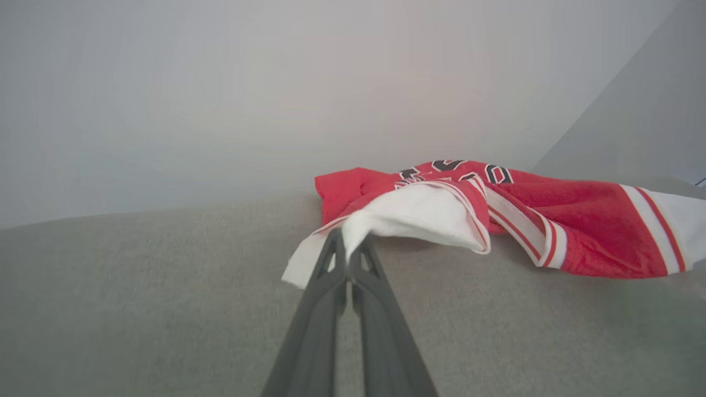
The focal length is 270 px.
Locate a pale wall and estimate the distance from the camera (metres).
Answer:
[276,82], 0.350 metres

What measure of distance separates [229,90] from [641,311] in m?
0.499

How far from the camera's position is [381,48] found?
0.336m

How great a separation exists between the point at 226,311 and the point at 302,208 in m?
0.113

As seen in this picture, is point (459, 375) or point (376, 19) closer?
point (459, 375)

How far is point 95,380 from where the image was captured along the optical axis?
0.523ft

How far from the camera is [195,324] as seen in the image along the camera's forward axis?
189 mm

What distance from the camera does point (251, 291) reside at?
20.8 centimetres

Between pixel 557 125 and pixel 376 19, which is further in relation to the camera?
pixel 557 125

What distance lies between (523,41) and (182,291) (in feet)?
1.559

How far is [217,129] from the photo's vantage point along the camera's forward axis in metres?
0.386

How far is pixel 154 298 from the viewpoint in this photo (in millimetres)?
198

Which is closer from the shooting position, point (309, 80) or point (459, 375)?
point (459, 375)

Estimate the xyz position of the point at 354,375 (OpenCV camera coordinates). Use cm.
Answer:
(0.1, 12.1, 17.4)

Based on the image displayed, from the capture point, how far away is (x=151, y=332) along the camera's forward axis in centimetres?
18.2

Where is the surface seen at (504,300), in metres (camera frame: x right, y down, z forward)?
(0.127, 0.092, 0.224)

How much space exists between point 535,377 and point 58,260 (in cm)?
38.1

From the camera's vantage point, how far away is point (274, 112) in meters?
0.382
